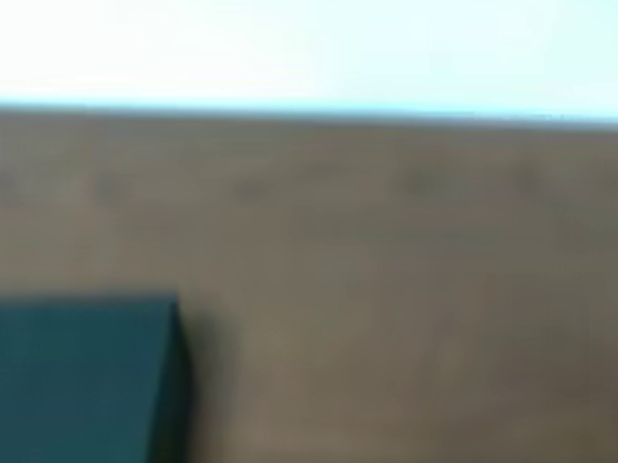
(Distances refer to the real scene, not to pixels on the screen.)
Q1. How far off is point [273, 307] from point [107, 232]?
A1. 15.6 cm

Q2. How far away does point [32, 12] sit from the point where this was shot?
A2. 77.7 cm

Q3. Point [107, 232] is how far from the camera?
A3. 76.5 cm

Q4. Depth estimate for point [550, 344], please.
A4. 64.6 cm

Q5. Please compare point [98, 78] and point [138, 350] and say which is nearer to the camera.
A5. point [138, 350]

